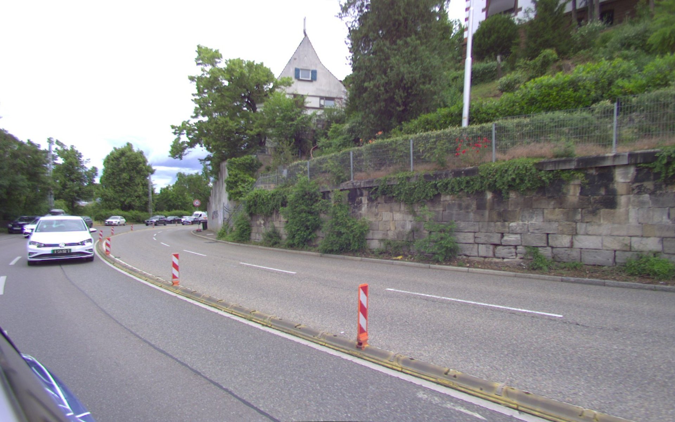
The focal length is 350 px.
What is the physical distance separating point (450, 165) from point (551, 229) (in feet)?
10.4

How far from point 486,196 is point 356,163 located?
517 cm

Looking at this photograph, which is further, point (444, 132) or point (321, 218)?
point (321, 218)

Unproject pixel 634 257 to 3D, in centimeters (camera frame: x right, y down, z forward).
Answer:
(635, 97, 736)

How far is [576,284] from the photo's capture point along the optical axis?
758cm

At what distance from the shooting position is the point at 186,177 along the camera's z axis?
143 feet

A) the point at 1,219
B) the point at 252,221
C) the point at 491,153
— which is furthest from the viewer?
the point at 1,219

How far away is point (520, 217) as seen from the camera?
29.0 ft

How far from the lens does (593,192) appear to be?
7.82 meters

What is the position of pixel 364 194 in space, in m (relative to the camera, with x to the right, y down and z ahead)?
(1.13, -0.53, 12.36)

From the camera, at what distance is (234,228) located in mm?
20885

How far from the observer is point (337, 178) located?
1304 centimetres

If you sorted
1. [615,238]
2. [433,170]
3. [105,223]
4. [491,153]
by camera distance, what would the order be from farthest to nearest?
1. [105,223]
2. [433,170]
3. [491,153]
4. [615,238]

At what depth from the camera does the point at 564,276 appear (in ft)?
25.8

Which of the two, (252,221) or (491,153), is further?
(252,221)

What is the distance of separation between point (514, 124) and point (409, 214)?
379 centimetres

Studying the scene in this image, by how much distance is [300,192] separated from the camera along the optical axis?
14.3 meters

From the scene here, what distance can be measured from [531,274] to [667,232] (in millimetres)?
2586

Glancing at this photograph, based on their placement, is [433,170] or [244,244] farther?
[244,244]

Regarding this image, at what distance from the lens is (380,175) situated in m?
12.1

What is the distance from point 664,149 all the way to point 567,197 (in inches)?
74.0

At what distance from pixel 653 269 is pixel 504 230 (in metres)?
2.94

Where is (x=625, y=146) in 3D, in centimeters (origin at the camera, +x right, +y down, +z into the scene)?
(652, -136, 780)
